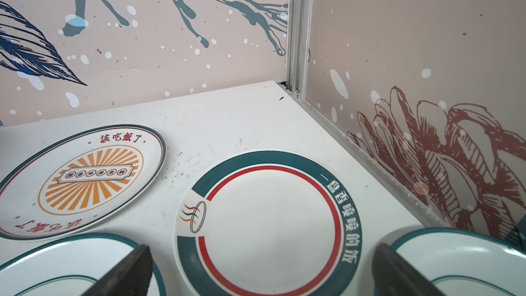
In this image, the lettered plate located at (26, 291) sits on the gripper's left.
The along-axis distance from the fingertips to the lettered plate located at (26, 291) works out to 49 mm.
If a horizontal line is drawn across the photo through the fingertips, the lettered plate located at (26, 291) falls below it.
